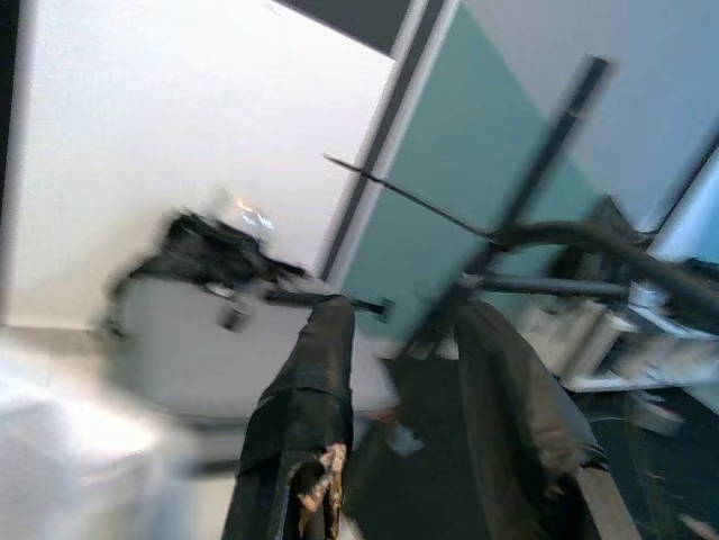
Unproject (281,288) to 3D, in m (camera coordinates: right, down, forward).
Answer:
(-0.204, 0.066, 1.178)

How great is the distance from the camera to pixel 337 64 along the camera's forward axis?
3.693ft

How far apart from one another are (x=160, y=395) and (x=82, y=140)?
58.1 centimetres

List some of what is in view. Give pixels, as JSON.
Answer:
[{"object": "dark rail", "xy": [562, 237]}]

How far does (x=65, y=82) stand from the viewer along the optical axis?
918 mm

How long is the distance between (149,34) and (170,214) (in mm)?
400

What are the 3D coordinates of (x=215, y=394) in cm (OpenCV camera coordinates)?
(-26.6, 24.1, 83.1)

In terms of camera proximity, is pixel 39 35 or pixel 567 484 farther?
pixel 39 35

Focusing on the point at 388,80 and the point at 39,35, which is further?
the point at 388,80

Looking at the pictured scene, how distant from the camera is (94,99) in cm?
94.8

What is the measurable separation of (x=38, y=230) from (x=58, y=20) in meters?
0.442

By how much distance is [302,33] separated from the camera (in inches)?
41.53

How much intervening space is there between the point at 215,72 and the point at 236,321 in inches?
21.88

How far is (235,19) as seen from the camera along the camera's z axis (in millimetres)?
982

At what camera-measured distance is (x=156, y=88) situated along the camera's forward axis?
98.0 cm

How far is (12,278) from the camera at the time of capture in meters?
1.039

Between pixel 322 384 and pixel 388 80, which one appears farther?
pixel 388 80

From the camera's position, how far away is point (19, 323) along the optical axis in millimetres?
1090
